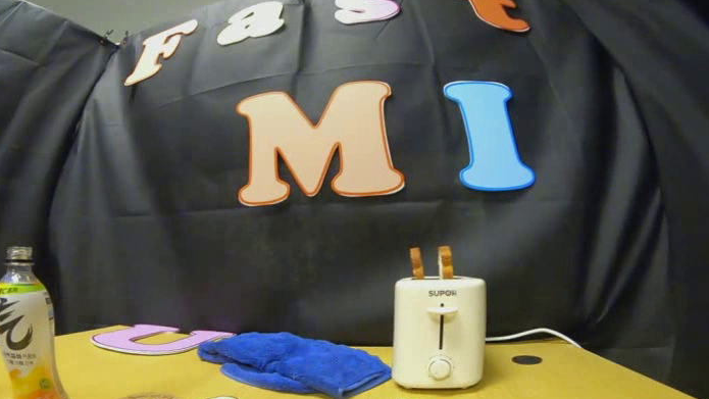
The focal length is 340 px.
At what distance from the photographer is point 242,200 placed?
79.3 centimetres

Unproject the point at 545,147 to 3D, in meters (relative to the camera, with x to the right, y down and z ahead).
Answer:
(0.455, -0.164, 0.687)

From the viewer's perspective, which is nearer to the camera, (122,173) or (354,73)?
(354,73)

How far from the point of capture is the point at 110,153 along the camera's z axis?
0.93m

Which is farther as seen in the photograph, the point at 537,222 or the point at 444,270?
the point at 537,222

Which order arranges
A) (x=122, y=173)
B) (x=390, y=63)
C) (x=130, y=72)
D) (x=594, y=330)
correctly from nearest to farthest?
(x=594, y=330) → (x=390, y=63) → (x=122, y=173) → (x=130, y=72)

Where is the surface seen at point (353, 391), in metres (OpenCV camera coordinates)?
(0.004, 0.306, 0.387)

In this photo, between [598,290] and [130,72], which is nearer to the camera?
[598,290]

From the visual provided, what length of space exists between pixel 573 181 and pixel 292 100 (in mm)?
723

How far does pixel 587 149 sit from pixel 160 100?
4.176 feet

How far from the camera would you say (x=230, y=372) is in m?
0.44

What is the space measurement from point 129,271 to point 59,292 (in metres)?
0.30

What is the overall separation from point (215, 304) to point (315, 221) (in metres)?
0.39

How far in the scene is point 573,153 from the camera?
66.2cm

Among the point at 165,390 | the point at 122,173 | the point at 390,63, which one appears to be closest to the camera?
the point at 165,390

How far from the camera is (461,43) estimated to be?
795mm

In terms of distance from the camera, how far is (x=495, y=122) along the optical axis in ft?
2.38

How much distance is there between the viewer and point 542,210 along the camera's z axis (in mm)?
656

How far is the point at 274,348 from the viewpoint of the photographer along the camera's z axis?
498 millimetres

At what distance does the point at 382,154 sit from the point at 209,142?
484mm

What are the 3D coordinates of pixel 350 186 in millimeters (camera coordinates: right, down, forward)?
(-9, -35, 751)

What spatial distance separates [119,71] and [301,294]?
4.196 ft

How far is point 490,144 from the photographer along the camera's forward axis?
2.349ft
